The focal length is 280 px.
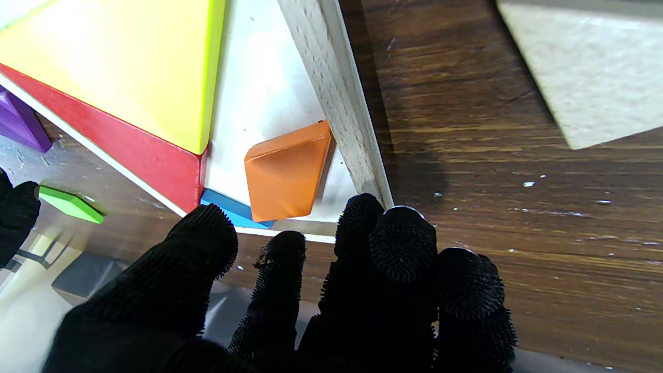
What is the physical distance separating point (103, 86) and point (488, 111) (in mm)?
138

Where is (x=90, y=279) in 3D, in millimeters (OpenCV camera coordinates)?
(-553, 192, 663)

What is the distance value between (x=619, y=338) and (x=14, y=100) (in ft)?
1.437

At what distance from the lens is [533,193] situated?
110 mm

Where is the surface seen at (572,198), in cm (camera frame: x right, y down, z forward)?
(9.4, 0.0, 10.6)

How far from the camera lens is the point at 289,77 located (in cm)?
9.1

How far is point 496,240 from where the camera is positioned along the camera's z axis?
148mm

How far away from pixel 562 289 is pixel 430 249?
0.155 meters

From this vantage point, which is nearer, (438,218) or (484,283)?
(484,283)

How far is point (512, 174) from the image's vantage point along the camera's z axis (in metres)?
0.105

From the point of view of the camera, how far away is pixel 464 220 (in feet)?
0.460

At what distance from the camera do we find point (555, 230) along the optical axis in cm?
12.6

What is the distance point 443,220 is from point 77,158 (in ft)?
0.843

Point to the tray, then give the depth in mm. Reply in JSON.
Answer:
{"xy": [258, 103], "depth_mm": 104}

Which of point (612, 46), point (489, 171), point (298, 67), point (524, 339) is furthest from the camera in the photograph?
point (524, 339)

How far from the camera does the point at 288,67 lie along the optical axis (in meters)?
0.087

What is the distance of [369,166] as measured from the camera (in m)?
0.107
